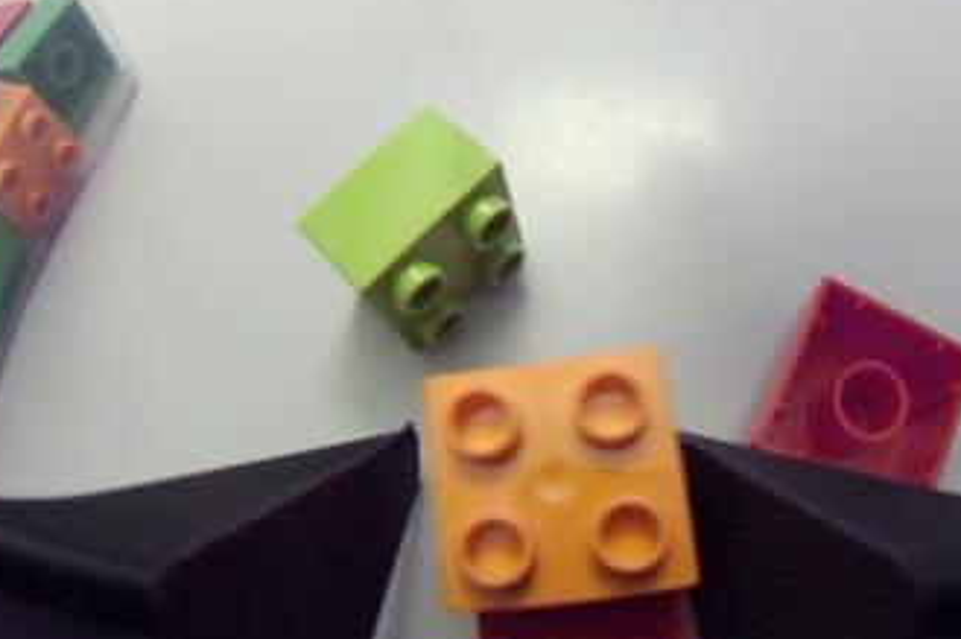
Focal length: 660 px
To grasp the orange brick @ (556, 482), the gripper must open about 0.031 meters.
The orange brick @ (556, 482) and the light green brick @ (419, 226) sit about 0.047 meters from each other.
The camera depth at the red brick @ (866, 383) is 0.098 meters.
